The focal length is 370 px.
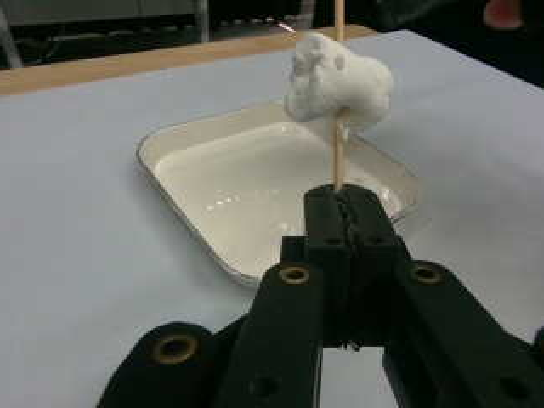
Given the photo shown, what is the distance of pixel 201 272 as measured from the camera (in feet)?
0.66

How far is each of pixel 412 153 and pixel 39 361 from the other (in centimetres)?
28.2

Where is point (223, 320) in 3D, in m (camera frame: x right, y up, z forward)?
(-0.023, -0.057, 0.182)

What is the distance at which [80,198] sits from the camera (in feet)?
0.78

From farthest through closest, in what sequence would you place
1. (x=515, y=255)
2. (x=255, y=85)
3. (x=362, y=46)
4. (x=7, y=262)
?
1. (x=362, y=46)
2. (x=255, y=85)
3. (x=515, y=255)
4. (x=7, y=262)

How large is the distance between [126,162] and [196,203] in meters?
0.07

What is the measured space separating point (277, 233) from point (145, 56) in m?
0.33

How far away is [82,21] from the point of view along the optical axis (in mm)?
1524

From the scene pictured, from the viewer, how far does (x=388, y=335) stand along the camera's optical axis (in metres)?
0.08

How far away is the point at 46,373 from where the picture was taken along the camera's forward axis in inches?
6.28

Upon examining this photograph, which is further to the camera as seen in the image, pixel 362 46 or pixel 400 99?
pixel 362 46

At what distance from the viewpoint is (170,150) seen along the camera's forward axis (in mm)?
270

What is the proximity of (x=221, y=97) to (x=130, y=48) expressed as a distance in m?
1.80

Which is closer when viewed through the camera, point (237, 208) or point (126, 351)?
point (126, 351)

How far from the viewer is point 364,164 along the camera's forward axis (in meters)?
0.28

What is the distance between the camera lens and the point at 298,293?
2.60 inches

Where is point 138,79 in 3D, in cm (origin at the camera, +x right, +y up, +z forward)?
(-12.5, 11.8, 35.8)
